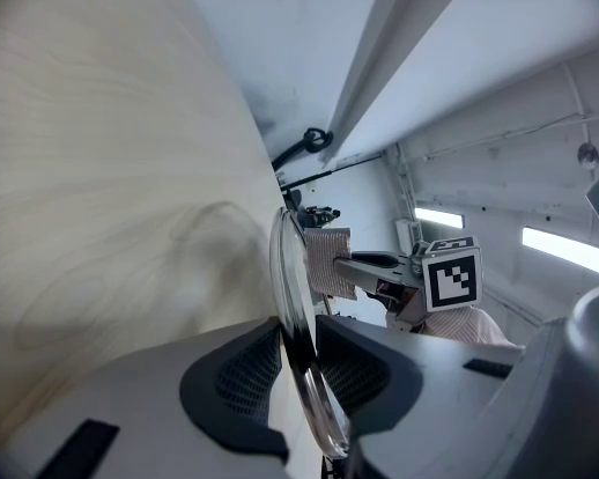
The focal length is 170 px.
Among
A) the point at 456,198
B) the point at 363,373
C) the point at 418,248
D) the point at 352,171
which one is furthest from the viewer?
the point at 352,171

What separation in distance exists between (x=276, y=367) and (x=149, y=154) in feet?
0.550

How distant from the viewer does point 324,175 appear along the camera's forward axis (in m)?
1.677

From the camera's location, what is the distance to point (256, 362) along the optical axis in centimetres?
7.9

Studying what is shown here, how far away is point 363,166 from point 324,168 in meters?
1.055

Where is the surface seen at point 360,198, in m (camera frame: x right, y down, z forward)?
(1.507, -1.012, 4.117)

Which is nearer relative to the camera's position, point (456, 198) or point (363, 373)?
point (363, 373)

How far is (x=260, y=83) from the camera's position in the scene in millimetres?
681

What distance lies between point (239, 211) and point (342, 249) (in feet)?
0.518

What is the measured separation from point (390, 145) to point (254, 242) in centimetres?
424.5

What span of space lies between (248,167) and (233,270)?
0.242m

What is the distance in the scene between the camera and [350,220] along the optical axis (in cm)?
422.4

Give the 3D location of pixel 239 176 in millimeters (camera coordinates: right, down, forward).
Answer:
(-97, -102, 266)

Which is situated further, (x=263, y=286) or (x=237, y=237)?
(x=263, y=286)

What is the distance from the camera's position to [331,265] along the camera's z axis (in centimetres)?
27.3

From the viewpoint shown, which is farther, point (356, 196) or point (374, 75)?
point (356, 196)

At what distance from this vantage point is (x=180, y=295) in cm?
9.5

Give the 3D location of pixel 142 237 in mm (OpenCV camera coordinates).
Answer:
(-87, 0, 78)

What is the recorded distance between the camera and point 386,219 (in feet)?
13.832

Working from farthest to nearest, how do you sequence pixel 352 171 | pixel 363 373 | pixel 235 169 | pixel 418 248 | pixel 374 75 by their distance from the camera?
pixel 352 171 > pixel 374 75 > pixel 235 169 > pixel 418 248 > pixel 363 373

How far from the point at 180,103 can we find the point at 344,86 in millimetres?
1265

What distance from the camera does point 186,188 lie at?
128 millimetres

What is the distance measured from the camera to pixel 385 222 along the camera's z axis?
4232 mm
